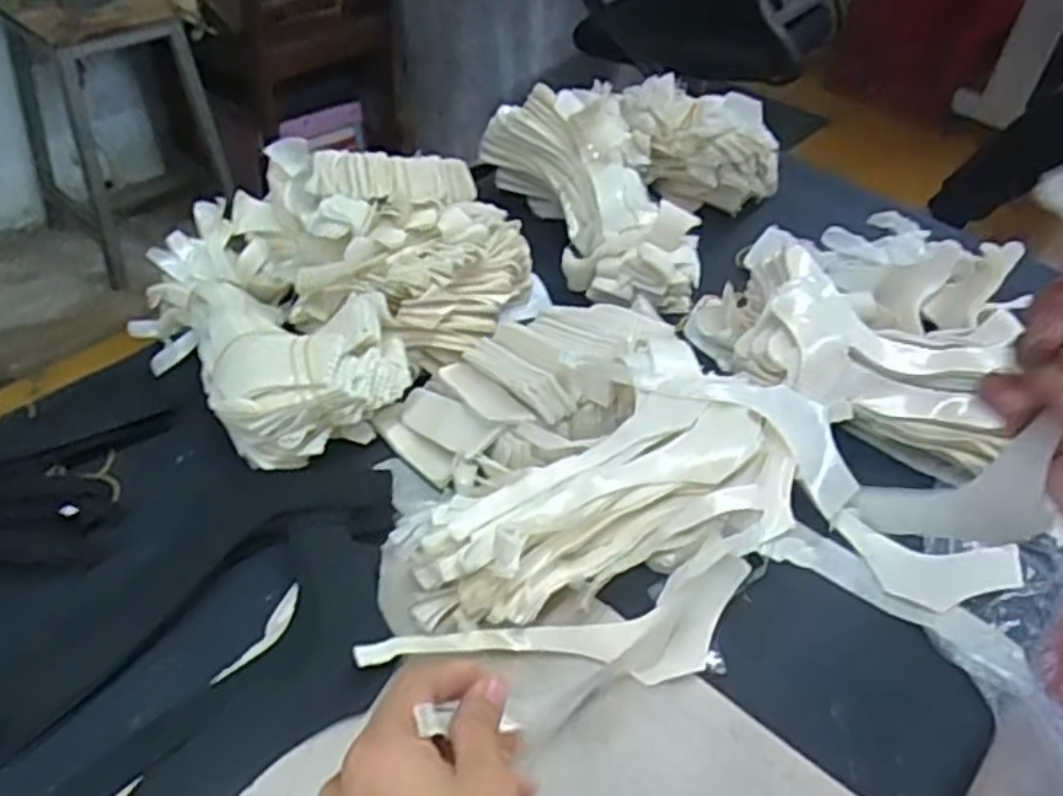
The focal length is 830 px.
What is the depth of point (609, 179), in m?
0.600
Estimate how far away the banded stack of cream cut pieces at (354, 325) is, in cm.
51.9
